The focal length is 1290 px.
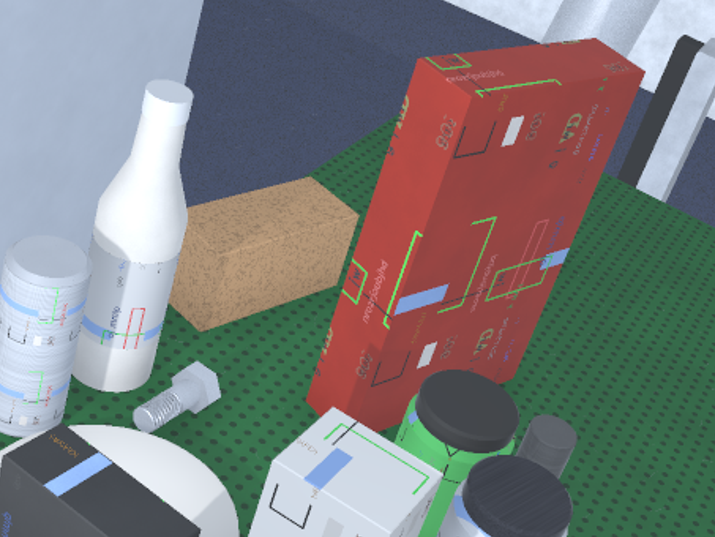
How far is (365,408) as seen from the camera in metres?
0.945

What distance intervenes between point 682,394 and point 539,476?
37.6 cm

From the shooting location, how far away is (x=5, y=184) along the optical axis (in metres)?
1.444

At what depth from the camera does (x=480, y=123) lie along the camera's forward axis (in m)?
0.823

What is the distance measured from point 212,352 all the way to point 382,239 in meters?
0.196

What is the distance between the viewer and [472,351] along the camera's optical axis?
3.293 feet

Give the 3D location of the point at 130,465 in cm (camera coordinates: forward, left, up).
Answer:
(87.2, 15.0, -13.0)

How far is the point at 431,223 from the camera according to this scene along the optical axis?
0.855m

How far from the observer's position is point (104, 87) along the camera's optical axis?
1.529m

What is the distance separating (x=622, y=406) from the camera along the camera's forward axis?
1.092 m

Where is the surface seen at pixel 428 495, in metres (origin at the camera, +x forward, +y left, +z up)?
(0.770, -0.043, -0.136)

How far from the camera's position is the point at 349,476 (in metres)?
0.756

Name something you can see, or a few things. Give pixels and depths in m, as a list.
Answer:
- bottle (136,248): 0.871 m
- bolt (179,397): 0.918 m
- box (471,220): 0.886 m

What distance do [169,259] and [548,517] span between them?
1.023 ft
